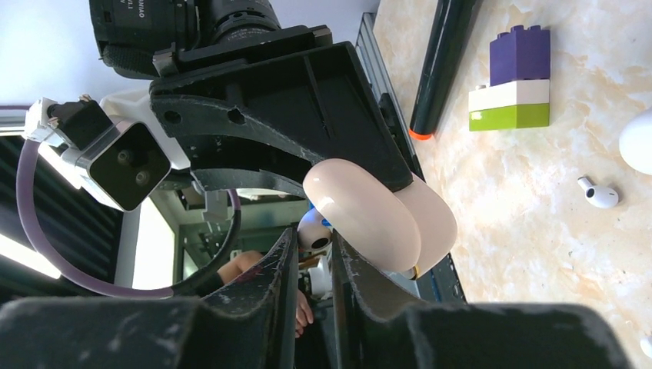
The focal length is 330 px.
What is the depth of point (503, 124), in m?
0.285
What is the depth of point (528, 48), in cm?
26.3
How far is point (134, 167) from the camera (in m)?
0.186
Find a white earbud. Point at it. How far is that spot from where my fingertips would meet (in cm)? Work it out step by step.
Where the fingertips would meet: pixel (317, 232), depth: about 14.9 cm
White earbud: pixel (313, 231), depth: about 13.6 cm
Forward = object depth - fingertip depth = 13.6 - 14.9 = -1.3 cm
Right of the fingertips: about -0.1 cm
Down from the fingertips: about -0.2 cm
Total distance = sqrt(forward^2 + right^2 + down^2) = sqrt((-1.3)^2 + (-0.1)^2 + (-0.2)^2) = 1.3 cm
